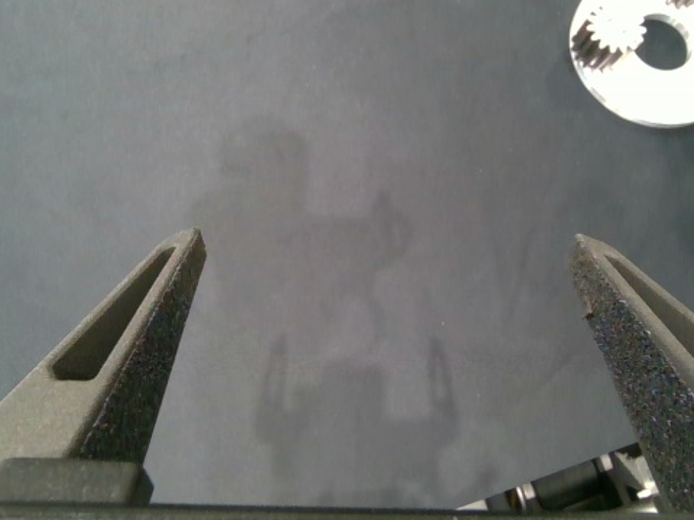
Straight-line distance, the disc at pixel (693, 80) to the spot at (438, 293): 25.5 cm.
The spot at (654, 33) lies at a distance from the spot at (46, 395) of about 45.1 cm.
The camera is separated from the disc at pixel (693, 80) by 34.8 cm.
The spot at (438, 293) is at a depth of 31.5 cm.
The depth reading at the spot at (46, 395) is 7.2 cm.
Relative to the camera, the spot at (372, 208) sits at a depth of 32.4 cm.
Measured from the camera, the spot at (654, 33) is 36.1 cm away.
